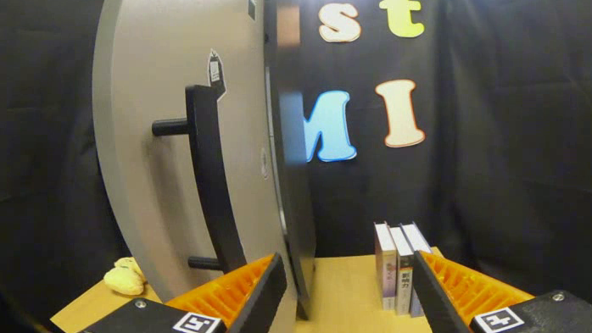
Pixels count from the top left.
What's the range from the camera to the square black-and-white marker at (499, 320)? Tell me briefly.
About 5.7cm from the camera.
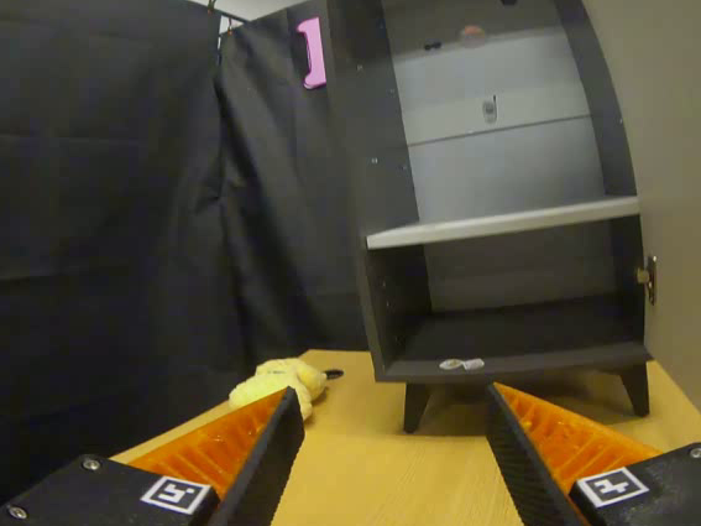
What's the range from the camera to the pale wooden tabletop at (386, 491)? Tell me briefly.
About 40.6cm from the camera.
